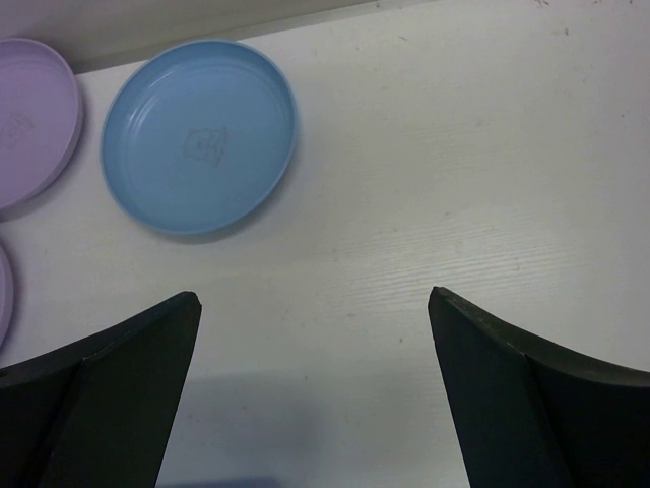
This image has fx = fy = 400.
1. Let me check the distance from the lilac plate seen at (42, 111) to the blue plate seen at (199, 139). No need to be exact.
19 centimeters
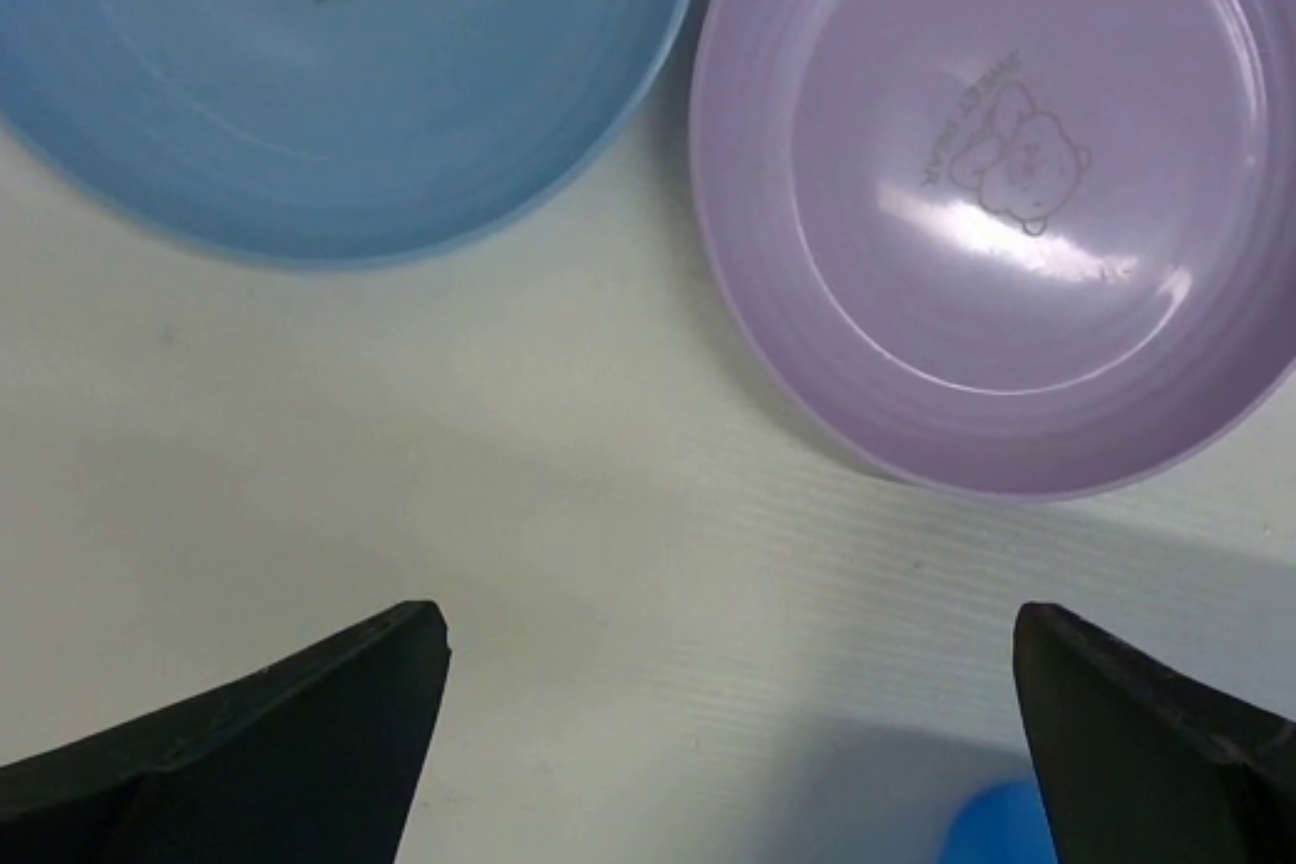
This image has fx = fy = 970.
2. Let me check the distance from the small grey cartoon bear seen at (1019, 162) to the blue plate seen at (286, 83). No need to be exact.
21 centimeters
